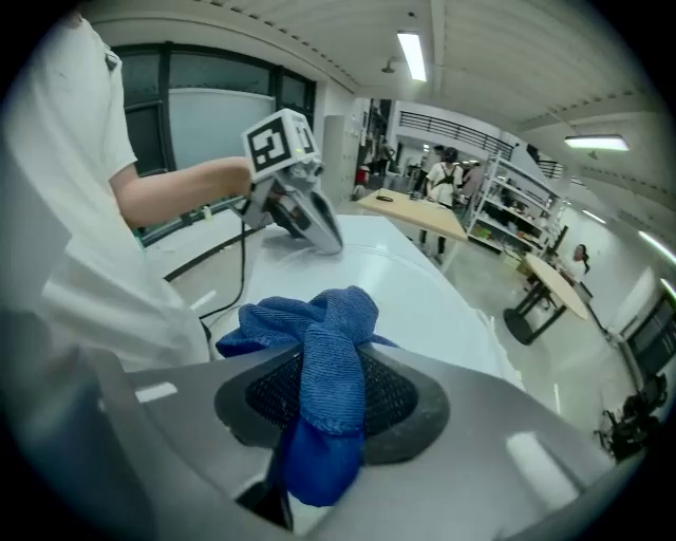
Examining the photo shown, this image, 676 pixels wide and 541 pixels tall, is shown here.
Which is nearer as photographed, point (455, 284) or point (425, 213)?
point (425, 213)

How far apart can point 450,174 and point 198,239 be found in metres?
3.303

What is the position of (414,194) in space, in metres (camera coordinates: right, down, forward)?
(0.914, -0.846, 1.692)

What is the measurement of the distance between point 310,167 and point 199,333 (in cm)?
157.7

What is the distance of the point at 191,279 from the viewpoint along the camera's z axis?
1.413 meters

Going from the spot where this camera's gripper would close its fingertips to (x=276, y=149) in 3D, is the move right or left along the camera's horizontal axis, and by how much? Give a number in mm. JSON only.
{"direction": "left", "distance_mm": 66}

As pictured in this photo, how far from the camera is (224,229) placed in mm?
1873

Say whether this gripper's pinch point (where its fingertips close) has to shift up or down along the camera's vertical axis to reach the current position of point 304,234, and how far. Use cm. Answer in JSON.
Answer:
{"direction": "up", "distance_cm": 9.8}

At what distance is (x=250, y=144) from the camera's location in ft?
0.522

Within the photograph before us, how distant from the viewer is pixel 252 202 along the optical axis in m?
0.208

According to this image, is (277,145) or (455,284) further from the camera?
(455,284)

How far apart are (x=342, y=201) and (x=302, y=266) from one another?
3530mm

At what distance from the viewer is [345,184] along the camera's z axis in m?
3.246

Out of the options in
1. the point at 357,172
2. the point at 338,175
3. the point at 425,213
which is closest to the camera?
the point at 425,213

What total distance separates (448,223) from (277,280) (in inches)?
62.89

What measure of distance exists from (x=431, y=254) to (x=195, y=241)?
3.213 meters

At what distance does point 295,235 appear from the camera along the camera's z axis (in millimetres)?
272

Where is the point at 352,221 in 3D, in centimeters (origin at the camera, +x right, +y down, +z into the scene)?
(3.5, -10.9, 38.0)

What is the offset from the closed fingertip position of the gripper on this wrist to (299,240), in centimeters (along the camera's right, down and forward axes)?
(-6.2, -9.8, 16.9)

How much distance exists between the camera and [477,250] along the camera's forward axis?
2.621 meters

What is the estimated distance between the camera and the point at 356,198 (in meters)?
3.839

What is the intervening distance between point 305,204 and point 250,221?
9.9 cm

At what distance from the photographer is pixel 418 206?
153.2 centimetres

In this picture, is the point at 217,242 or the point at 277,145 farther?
the point at 217,242

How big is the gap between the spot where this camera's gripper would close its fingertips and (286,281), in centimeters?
12.1

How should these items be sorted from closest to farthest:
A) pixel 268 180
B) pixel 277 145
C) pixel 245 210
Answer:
pixel 277 145
pixel 268 180
pixel 245 210

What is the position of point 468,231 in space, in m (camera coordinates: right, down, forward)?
(2.726, -0.706, 2.723)
